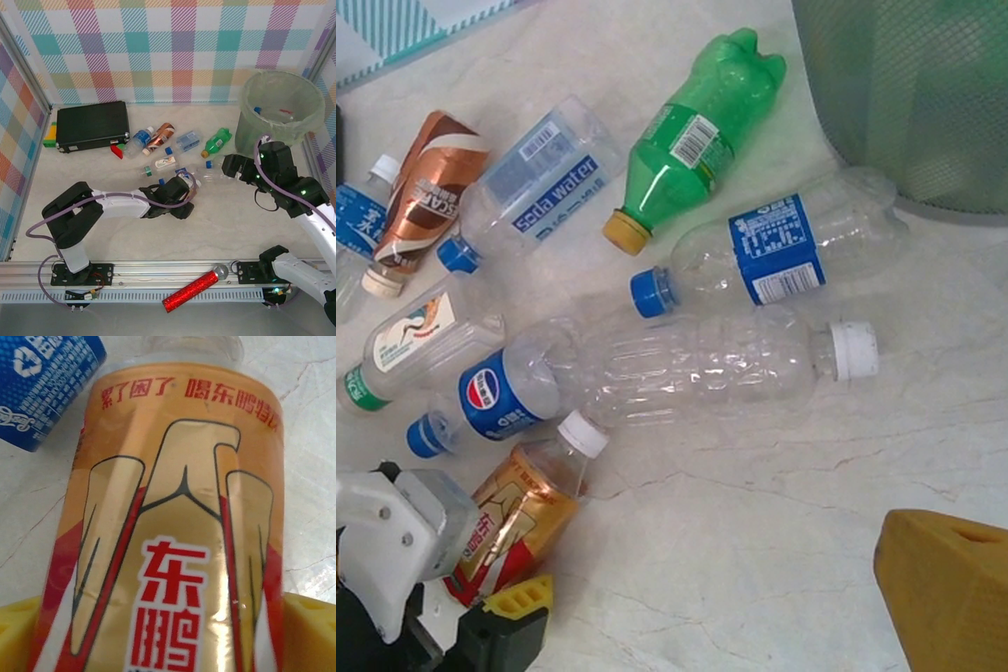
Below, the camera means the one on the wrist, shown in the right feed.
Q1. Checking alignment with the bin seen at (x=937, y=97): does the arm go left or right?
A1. right

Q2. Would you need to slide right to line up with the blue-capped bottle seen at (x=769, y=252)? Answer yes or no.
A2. Yes.

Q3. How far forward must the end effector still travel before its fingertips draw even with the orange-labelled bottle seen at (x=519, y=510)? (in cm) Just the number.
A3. 17.7

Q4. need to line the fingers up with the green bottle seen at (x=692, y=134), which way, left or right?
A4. right

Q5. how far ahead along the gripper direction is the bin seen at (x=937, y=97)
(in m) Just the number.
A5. 0.182

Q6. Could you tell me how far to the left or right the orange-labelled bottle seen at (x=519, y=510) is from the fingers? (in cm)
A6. left: 4.6

